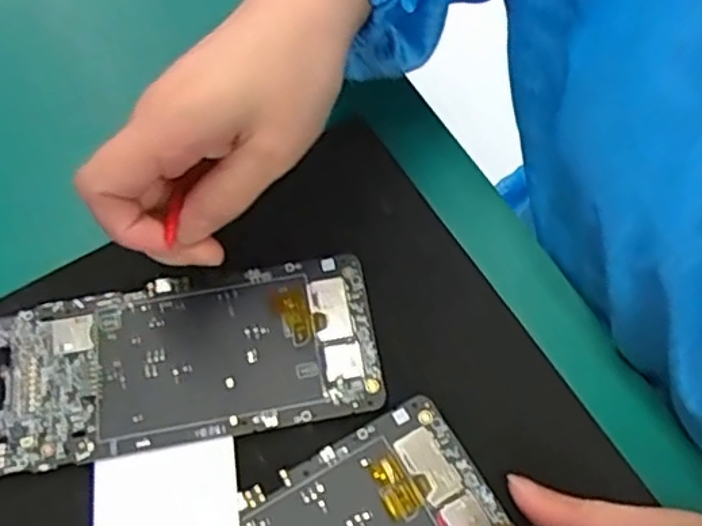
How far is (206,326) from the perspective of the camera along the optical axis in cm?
32.6

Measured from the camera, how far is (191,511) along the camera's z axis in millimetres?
293

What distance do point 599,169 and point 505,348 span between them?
0.290 ft

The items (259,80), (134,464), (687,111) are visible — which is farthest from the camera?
(134,464)

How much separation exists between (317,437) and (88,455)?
0.296 ft

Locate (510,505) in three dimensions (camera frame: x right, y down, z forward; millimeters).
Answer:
(61, 93, 285)

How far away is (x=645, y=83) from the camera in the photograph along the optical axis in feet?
0.798

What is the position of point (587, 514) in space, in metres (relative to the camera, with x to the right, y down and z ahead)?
(0.086, 0.092, 0.271)

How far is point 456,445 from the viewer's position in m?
0.298

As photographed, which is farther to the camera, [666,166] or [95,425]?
[95,425]

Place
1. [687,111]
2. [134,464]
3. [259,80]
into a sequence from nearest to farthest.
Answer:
[687,111]
[259,80]
[134,464]

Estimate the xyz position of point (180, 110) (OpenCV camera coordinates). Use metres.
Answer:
(-0.061, -0.054, 0.272)

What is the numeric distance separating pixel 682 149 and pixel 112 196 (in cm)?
19.3

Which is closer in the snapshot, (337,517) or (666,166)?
(666,166)

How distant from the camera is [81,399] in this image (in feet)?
1.025

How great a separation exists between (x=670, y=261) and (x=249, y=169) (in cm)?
15.3

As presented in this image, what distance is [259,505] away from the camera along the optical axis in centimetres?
29.3

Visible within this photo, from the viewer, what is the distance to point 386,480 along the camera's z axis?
29.3 centimetres

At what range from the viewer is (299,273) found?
1.102 feet

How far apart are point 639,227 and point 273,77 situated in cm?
14.0

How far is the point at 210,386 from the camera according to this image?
1.025 ft

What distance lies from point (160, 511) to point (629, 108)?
0.748 feet
